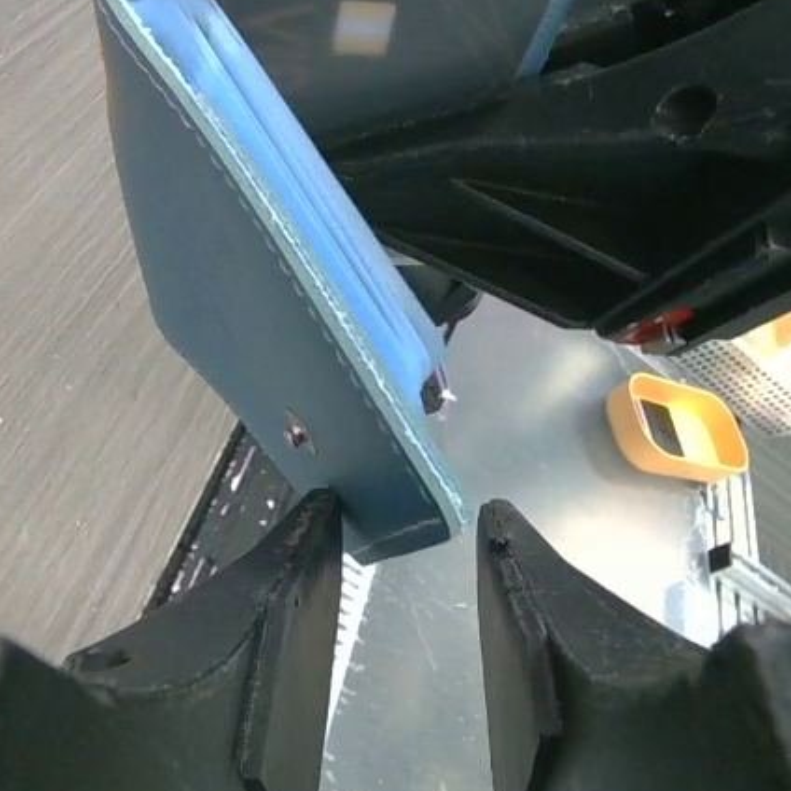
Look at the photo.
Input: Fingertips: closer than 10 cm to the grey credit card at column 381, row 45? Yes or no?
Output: Yes.
